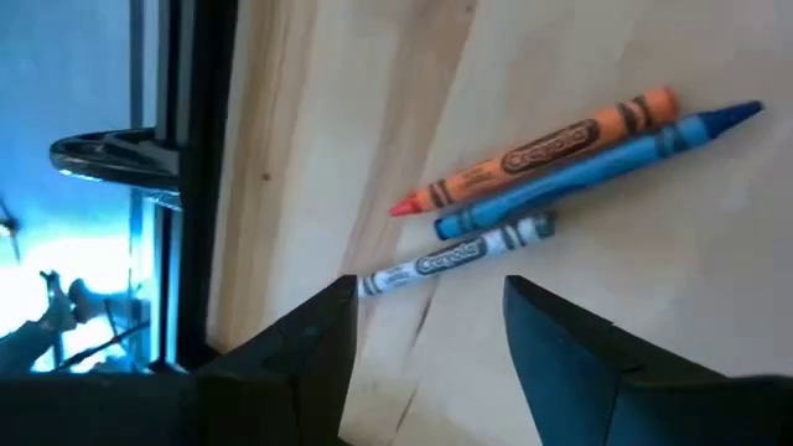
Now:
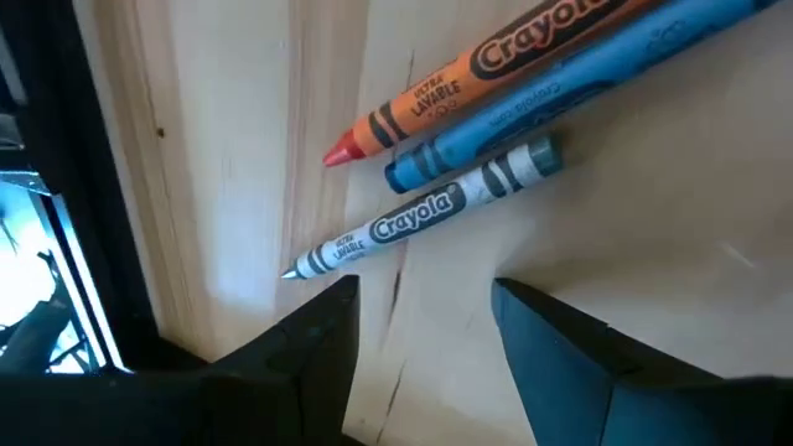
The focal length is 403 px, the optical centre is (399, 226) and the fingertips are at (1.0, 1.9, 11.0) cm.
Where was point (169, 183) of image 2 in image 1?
[260, 215]
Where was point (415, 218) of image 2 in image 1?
[450, 258]
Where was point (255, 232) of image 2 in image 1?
[321, 259]
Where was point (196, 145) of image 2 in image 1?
[292, 190]
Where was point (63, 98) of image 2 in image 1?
[205, 144]
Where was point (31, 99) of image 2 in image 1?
[189, 143]
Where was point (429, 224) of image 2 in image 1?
[459, 263]
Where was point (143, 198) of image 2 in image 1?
[234, 224]
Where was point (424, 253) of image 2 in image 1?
[452, 287]
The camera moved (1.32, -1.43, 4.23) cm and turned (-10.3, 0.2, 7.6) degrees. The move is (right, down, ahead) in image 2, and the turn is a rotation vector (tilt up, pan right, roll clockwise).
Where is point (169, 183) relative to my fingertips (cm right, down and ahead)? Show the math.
In image 1: (260, 215)
Lens distortion: small
With the camera's turn undone = (260, 215) rotated by (10.3, -0.2, -7.6) degrees = (251, 161)
Parallax in x = 251 - 169 = 82 px
Pixels from centre = 251 - 399 = -148 px
Depth = (focal length * move right - pixels from centre * move ahead) / parallax = (403 * 1.32 - (-148) * 4.23) / 82 = (531.96 - (-626.04)) / 82 = 1158 / 82 = 14.1 cm
Right of the camera = (x - centre x) * depth / focal length = (169 - 399) * 14.1 / 403 = -8.0 cm
Down from the camera = (y - centre y) * depth / focal length = (183 - 226) * 14.1 / 403 = -1.5 cm
Offset = (right, down, depth) - fingertips = (-8.0, -1.5, 14.1) - (1.0, 1.9, 11.0) = (-9.0, -3.4, 3.1) cm
Between the fingers? no
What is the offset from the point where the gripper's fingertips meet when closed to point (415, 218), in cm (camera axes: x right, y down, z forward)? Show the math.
In image 1: (450, 258)
Lens distortion: small
With the camera's turn undone = (450, 258) rotated by (10.3, -0.2, -7.6) degrees = (448, 179)
Parallax in y = 179 - 218 = -39 px
Pixels from centre = 179 - 226 = -47 px
Depth = (focal length * move down - pixels from centre * move ahead) / parallax = (403 * (-1.43) - (-47) * 4.23) / (-39) = (-576.29 - (-198.81)) / (-39) = -377.48 / (-39) = 9.7 cm
Right of the camera = (x - centre x) * depth / focal length = (415 - 399) * 9.7 / 403 = 0.4 cm
Down from the camera = (y - centre y) * depth / focal length = (218 - 226) * 9.7 / 403 = -0.2 cm
Offset = (right, down, depth) - fingertips = (0.4, -0.2, 9.7) - (1.0, 1.9, 11.0) = (-0.6, -2.1, -1.3) cm
Between the fingers? no
